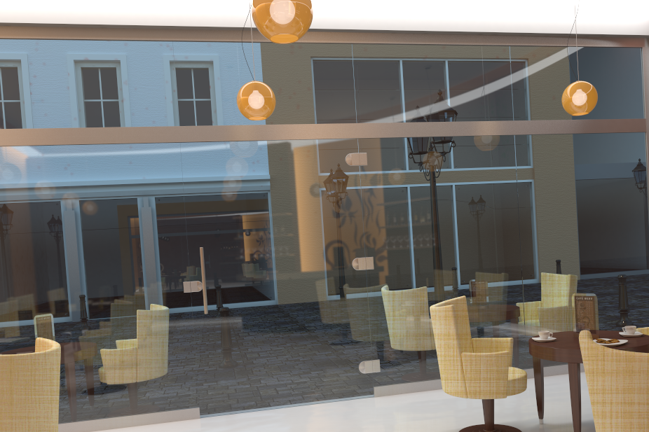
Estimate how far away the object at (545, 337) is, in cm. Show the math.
Edge pixels: (531, 339), (555, 338)
Actual size ~ 17.8 cm
Apparent size = sqrt((555 - 531)**2 + (339 - 338)**2) = 24 px
Focal length ~ 620 px
Depth = focal length * actual size / apparent size = 620 * 17.8 / 24 = 459.8 cm
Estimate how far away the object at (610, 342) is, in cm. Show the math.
Edge pixels: (593, 341), (626, 343)
Actual size ~ 23.2 cm
Apparent size = sqrt((626 - 593)**2 + (343 - 341)**2) = 33 px
Depth = focal length * actual size / apparent size = 620 * 23.2 / 33 = 435.9 cm
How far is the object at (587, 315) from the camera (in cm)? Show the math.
Edge pixels: (584, 293), (587, 329)
Actual size ~ 26.8 cm
Apparent size = sqrt((587 - 584)**2 + (329 - 293)**2) = 36 px
Depth = focal length * actual size / apparent size = 620 * 26.8 / 36 = 461.6 cm
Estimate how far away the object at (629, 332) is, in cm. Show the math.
Edge pixels: (618, 332), (642, 332)
Actual size ~ 17.4 cm
Apparent size = 642 - 618 = 24 px
Depth = focal length * actual size / apparent size = 620 * 17.4 / 24 = 449.5 cm
